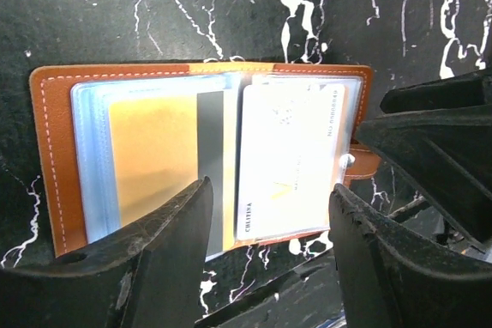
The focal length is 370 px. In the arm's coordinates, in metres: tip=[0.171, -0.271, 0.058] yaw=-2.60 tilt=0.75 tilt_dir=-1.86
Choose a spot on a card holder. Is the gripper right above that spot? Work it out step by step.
Card holder: pixel (54, 80)
Going straight down, the gripper lands at: (223, 155)
Error right in the image ≈ -0.063 m
Error up in the image ≈ 0.043 m
Image right, in the arm's axes = (cos(yaw), sin(yaw)) = (cos(-2.60), sin(-2.60)) = (-0.857, -0.516)
Image up, in the arm's axes = (-sin(yaw), cos(yaw)) = (0.516, -0.857)
Move = error right × image right + error up × image up = -0.063 × (-0.857, -0.516) + 0.043 × (0.516, -0.857) = (0.076, -0.004) m
Goal = tip + move = (0.171, -0.271) + (0.076, -0.004) = (0.247, -0.275) m
Distance to move = √(0.076² + (-0.004)²) = 0.076 m
Lined up (within 0.02 m)? 0.076 ≥ 0.02, so no
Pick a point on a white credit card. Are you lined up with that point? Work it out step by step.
White credit card: pixel (291, 112)
Going straight down, the gripper lands at: (223, 155)
Error right in the image ≈ 0.038 m
Error up in the image ≈ 0.015 m
Image right, in the arm's axes = (cos(yaw), sin(yaw)) = (cos(-2.60), sin(-2.60)) = (-0.857, -0.516)
Image up, in the arm's axes = (-sin(yaw), cos(yaw)) = (0.516, -0.857)
Move = error right × image right + error up × image up = 0.038 × (-0.857, -0.516) + 0.015 × (0.516, -0.857) = (-0.025, -0.032) m
Goal = tip + move = (0.171, -0.271) + (-0.025, -0.032) = (0.146, -0.303) m
Distance to move = √((-0.025)² + (-0.032)²) = 0.041 m
Lined up (within 0.02 m)? 0.041 ≥ 0.02, so no
